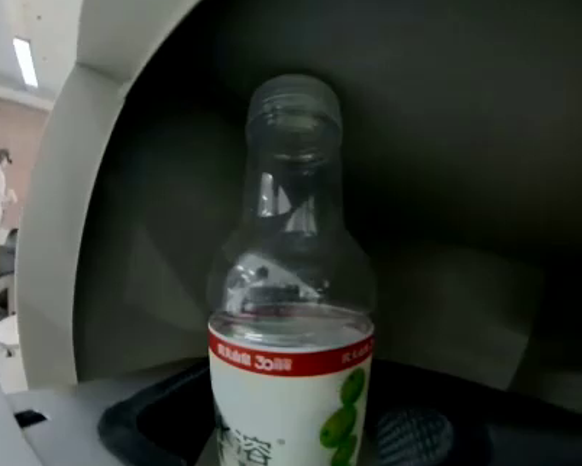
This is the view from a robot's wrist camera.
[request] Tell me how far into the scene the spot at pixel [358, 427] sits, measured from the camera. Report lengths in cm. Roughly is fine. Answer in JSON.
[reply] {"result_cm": 6}
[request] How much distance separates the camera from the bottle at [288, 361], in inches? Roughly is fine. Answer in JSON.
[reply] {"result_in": 2}
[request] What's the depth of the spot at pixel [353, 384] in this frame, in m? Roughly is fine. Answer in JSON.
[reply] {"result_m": 0.06}
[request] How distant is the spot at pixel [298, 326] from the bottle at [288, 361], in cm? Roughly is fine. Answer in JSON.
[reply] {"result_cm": 1}
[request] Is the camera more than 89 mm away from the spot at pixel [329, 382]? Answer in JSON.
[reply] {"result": false}
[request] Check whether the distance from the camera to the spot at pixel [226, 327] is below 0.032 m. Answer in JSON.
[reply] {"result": false}
